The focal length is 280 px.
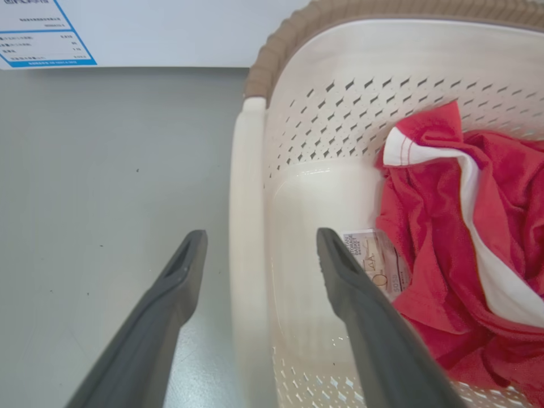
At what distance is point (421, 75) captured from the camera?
0.18 metres

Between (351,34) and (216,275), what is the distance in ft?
0.65

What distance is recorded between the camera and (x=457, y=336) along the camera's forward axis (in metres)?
0.21

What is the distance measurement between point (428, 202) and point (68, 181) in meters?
0.31

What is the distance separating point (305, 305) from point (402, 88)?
0.18m

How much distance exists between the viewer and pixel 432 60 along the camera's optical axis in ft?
0.56

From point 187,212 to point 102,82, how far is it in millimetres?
156

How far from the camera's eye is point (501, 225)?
0.616ft

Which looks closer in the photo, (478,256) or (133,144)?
(478,256)

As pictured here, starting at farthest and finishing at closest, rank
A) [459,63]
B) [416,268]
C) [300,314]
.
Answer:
[300,314] → [416,268] → [459,63]

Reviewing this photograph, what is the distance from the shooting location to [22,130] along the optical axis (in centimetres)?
25.3

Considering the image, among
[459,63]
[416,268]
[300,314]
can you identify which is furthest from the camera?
[300,314]

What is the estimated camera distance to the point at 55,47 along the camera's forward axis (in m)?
0.22

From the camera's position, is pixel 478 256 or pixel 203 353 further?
pixel 203 353

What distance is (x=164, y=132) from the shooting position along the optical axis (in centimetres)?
26.8

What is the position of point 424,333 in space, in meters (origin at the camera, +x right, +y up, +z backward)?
(0.118, -0.100, -0.212)

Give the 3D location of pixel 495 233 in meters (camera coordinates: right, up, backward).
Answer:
(0.151, -0.020, -0.187)

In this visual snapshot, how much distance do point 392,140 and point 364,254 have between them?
0.327ft

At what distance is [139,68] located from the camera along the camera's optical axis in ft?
0.92

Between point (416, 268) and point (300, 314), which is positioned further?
point (300, 314)

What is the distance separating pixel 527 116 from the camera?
204mm

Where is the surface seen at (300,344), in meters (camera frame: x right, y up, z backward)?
(0.023, -0.115, -0.224)

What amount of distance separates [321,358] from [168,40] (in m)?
0.29
